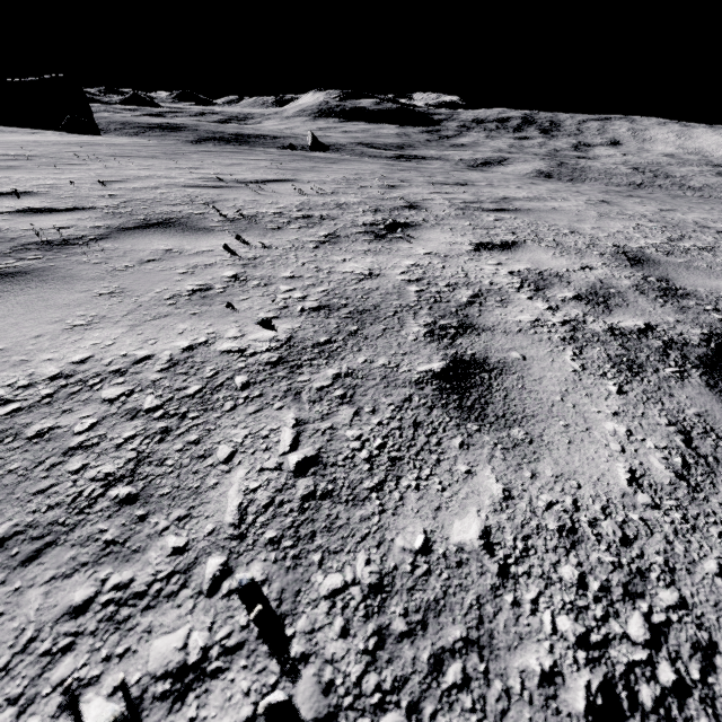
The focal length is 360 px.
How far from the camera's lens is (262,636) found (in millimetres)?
643

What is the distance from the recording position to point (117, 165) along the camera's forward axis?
716 centimetres

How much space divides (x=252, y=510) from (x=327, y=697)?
0.39m

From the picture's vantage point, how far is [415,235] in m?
3.41

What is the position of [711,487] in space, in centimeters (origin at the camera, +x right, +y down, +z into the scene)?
(94, 34, 97)

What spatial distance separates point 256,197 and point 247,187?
3.33 ft

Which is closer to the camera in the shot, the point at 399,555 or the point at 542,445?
the point at 399,555

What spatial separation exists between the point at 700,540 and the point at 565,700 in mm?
533

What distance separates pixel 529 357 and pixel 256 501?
47.1 inches

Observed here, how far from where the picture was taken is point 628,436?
1120 mm

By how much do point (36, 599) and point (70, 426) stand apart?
1.64 feet

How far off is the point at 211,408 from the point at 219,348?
14.8 inches

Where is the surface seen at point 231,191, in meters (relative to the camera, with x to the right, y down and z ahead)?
(-1.77, -2.32, 4.94)

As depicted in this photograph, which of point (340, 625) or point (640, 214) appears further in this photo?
point (640, 214)

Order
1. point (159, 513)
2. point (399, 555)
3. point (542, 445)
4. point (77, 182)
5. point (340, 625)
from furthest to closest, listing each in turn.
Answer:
point (77, 182), point (542, 445), point (159, 513), point (399, 555), point (340, 625)

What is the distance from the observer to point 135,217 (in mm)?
3334

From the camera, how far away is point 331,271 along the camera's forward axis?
7.68ft

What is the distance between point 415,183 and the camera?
323 inches

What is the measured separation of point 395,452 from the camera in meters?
1.02

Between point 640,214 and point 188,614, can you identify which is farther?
point 640,214

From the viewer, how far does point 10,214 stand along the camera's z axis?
3111 millimetres

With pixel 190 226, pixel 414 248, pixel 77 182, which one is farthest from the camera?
pixel 77 182

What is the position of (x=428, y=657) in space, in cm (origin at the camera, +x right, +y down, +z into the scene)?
(12, 52, 63)
